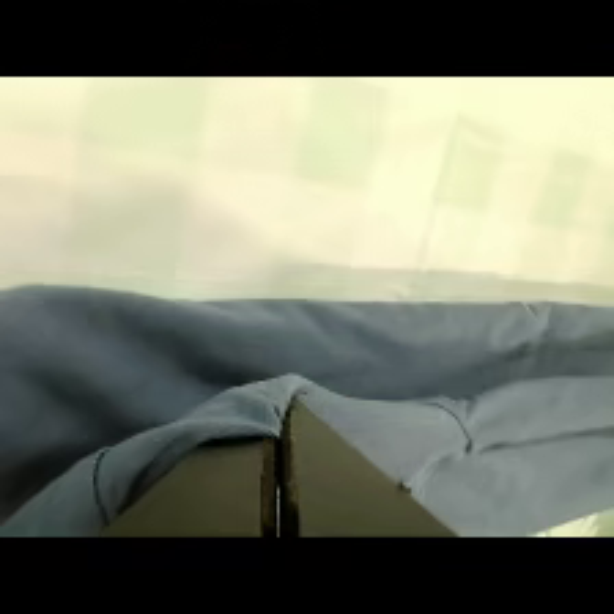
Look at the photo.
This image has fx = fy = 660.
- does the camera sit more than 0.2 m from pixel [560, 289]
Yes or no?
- yes
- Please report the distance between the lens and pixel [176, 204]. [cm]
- around 21.7 cm
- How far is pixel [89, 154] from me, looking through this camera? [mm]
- around 195 mm
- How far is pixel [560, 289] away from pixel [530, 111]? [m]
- around 0.112 m
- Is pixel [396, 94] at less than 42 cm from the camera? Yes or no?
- yes
